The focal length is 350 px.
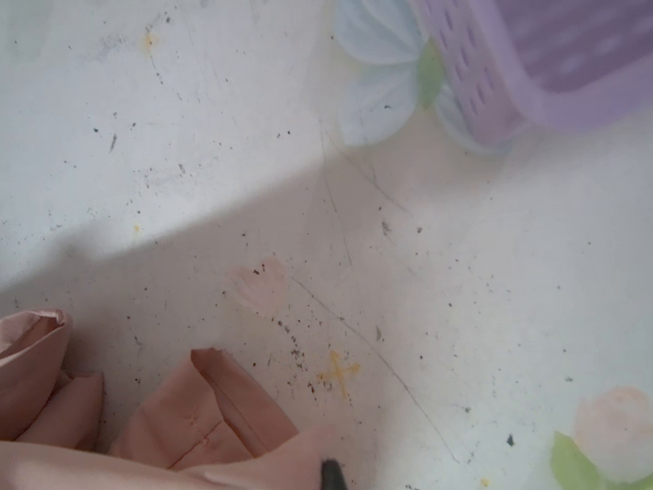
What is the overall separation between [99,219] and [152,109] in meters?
0.074

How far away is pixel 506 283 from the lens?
17.9 cm

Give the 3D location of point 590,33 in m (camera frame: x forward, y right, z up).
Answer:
(0.166, 0.116, 0.086)

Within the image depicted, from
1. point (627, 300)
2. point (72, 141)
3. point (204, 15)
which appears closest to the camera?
point (627, 300)

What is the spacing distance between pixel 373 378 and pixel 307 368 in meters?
0.039

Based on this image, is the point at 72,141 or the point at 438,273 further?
the point at 72,141

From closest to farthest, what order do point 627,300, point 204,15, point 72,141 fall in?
point 627,300
point 204,15
point 72,141

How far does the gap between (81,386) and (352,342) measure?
18.5cm

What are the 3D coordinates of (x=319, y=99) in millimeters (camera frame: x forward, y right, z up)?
(194, -4, 71)

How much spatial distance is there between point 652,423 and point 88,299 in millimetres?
328

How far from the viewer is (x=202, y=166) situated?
0.209 meters

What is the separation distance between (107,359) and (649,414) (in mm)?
313

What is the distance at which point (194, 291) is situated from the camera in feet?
0.702

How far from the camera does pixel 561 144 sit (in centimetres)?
17.2

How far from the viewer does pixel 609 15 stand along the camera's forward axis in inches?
6.46

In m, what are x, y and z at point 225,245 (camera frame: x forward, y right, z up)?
(0.209, -0.061, -0.002)

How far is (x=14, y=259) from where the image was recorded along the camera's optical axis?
0.241m

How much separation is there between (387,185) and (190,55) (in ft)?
0.433

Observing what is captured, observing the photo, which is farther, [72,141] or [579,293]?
[72,141]

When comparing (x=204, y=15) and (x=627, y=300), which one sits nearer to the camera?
(x=627, y=300)

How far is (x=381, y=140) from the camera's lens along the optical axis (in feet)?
0.617

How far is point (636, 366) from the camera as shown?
16.8 centimetres

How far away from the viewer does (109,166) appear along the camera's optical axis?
0.222 m
